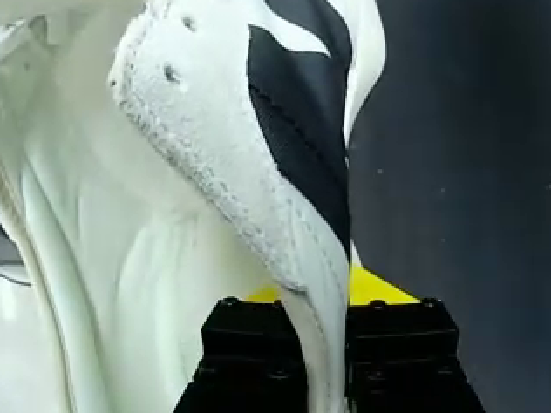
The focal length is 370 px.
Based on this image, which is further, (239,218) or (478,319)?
(478,319)

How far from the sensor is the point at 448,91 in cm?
26.3

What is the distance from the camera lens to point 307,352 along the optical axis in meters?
0.077

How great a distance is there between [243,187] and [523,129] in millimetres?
282

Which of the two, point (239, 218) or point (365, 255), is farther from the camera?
point (365, 255)

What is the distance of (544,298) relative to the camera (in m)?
0.248

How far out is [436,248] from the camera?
0.268 metres

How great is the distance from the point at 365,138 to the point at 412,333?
0.224 metres

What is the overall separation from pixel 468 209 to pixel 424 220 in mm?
37

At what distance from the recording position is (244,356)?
0.264 ft

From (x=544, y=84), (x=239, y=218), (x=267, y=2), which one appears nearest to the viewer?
(x=239, y=218)

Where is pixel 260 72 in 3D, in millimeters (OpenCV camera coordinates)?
(-4, -30, 78)

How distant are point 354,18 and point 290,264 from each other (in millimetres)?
99

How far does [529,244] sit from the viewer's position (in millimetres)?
251

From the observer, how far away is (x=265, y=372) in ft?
0.248

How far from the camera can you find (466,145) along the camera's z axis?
26.1cm

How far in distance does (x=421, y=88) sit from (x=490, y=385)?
270mm

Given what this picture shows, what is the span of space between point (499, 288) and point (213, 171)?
0.280 m

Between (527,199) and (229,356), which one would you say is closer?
(229,356)

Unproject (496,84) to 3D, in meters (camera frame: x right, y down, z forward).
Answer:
(0.182, -0.096, 0.254)

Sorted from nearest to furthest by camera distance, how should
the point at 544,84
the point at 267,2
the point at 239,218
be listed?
1. the point at 239,218
2. the point at 267,2
3. the point at 544,84

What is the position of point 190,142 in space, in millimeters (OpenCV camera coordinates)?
(-15, -11, 65)

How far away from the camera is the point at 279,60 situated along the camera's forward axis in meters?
0.084
